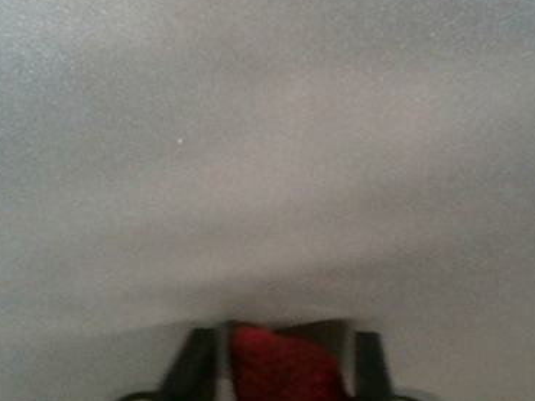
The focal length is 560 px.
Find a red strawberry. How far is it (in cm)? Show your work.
Pixel: (292, 400)
Edges: (235, 400), (343, 389)
Span in pixels = √((343 - 235)² + (400 - 389)²) = 109 px
Physical span ≈ 2.8 cm
Depth = focal length × physical span / span in pixels = 560 × 2.8 / 109 = 14.4 cm
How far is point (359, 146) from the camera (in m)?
0.146
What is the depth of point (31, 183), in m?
0.141
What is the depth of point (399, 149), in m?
0.147
